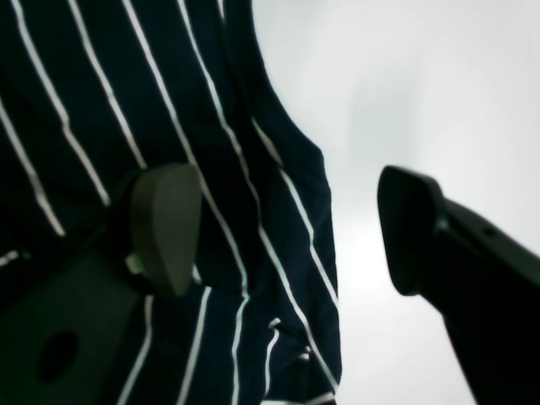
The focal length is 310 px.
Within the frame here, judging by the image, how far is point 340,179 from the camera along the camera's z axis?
187 millimetres

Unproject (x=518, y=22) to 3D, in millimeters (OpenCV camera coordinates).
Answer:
(171, -124, 201)

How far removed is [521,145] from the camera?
0.21m

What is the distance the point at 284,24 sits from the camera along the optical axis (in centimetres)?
17.5

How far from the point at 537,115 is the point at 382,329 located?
18.8 centimetres

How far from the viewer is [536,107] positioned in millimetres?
209

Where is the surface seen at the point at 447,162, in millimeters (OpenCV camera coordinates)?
(119, -27, 200)

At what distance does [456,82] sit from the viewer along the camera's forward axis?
196 millimetres

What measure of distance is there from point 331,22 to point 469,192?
14.4 cm

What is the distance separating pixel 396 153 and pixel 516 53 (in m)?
0.12

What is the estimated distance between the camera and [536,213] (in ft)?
0.71

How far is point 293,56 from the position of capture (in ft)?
0.58

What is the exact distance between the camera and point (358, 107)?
0.610 ft

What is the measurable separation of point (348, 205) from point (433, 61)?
0.11 meters

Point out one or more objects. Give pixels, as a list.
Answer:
- t-shirt (95, 84)
